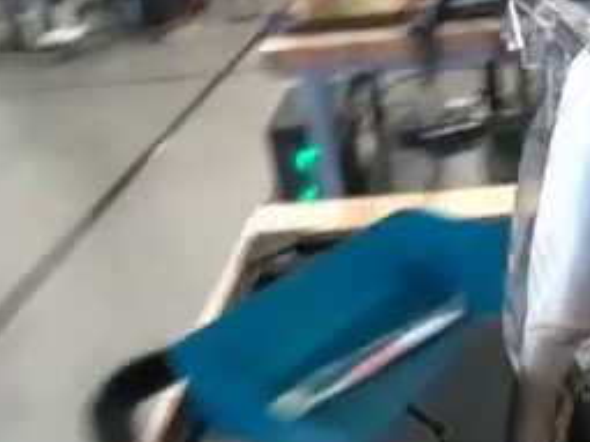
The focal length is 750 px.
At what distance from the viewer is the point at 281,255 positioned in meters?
0.723

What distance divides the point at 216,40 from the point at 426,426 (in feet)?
19.244

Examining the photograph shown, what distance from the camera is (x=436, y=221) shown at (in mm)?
635

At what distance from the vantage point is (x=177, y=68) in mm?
5280

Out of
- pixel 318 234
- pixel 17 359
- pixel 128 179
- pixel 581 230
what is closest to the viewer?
pixel 581 230

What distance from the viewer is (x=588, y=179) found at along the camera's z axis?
0.076 m

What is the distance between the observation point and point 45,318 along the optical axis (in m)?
2.558

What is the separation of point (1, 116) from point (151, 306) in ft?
9.146

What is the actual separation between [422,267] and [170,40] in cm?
552.1

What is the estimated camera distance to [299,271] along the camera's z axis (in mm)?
592

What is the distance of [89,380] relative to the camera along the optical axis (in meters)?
2.178

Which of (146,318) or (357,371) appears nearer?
(357,371)

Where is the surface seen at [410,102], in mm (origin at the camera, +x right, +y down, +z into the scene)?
(466, -473, 2990)

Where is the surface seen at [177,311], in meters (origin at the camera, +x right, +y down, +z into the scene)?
(-0.346, 0.279, 2.430)

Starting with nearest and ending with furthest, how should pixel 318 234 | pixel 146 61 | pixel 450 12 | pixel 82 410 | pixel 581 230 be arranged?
pixel 581 230 → pixel 318 234 → pixel 450 12 → pixel 82 410 → pixel 146 61

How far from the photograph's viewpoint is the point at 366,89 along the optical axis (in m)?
2.749

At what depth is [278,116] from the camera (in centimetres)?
239.9

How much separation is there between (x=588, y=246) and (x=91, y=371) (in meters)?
2.261

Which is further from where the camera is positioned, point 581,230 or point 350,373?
point 350,373

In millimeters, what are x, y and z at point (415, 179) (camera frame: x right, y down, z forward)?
(427, -147, 2630)

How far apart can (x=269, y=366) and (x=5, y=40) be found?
572.6 cm

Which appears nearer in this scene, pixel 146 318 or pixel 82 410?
pixel 82 410

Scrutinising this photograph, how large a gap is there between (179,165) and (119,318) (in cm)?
130.4
